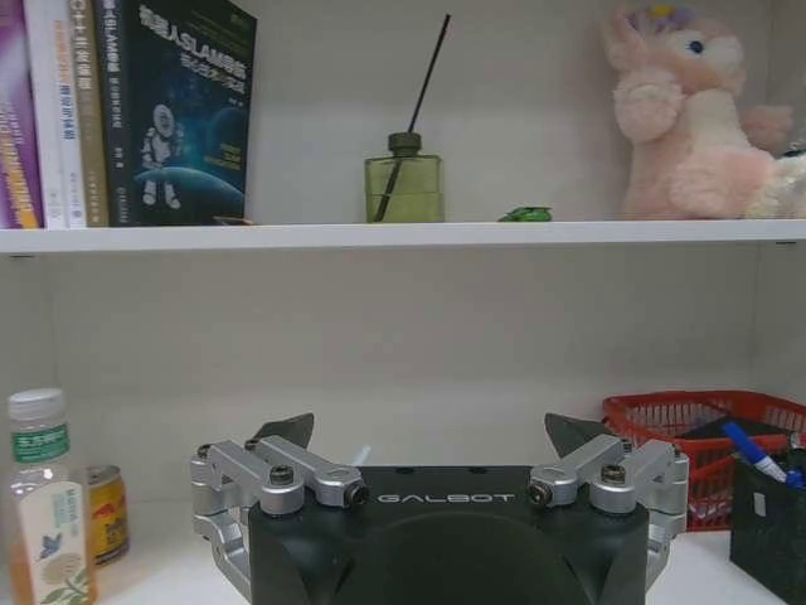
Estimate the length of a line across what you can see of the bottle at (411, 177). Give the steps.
Actual size ≈ 9.0 cm
Edge pixels: (365, 177), (441, 177)
Size in the image = 441 − 365 = 76 px
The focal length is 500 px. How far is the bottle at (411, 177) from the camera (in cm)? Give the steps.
Distance from the camera = focal length × actual size ÷ size in the image = 500 × 9.0 ÷ 76 = 59.2 cm
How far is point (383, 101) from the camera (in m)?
0.631
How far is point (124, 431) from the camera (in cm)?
64.8
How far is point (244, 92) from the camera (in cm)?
58.6
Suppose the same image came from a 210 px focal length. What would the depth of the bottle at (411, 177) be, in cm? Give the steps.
Distance from the camera = focal length × actual size ÷ size in the image = 210 × 9.0 ÷ 76 = 24.9 cm
